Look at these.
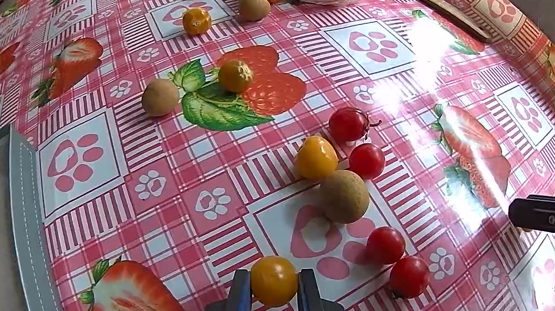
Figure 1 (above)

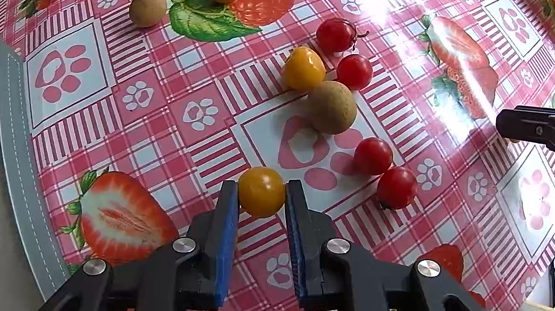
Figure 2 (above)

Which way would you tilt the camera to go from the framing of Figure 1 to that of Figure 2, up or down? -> down
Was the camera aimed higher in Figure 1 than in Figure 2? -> yes
